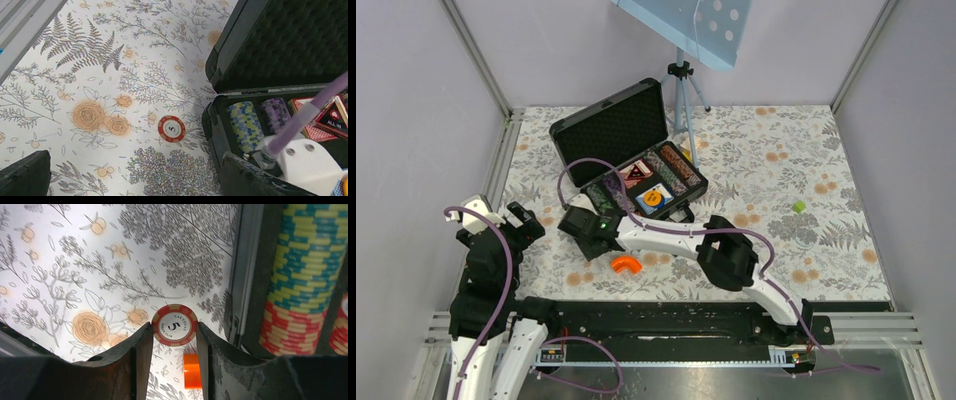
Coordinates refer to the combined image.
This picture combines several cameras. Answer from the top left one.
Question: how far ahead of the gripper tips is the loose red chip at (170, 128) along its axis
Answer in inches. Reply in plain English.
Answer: The approach-axis offset between the TCP and the loose red chip at (170, 128) is 7.3 inches.

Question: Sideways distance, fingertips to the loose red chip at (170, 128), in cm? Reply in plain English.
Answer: Seen from the wrist camera, the loose red chip at (170, 128) is offset from the fingertips by 4.8 centimetres to the right.

